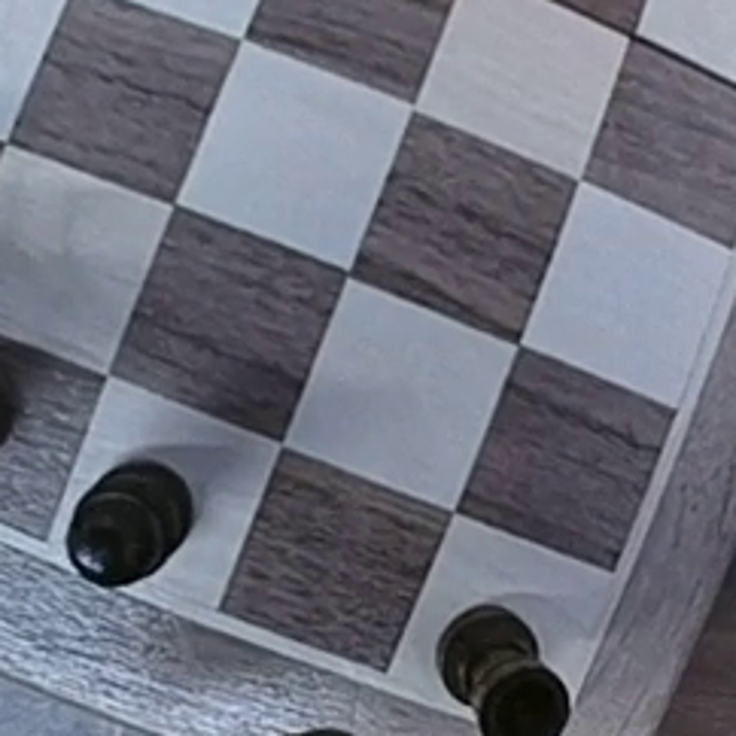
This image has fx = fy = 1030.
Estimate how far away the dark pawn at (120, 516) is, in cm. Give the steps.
True size ≈ 1.4 cm
Opposite edges: (92, 488), (165, 561)
Size in the image = √((165 - 92)² + (561 - 488)²) = 103 px
Distance from the camera = focal length × true size / size in the image = 1030 × 1.4 / 103 = 14.0 cm
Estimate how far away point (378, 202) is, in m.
0.17
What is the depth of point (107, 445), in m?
0.17
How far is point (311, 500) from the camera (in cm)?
16.8
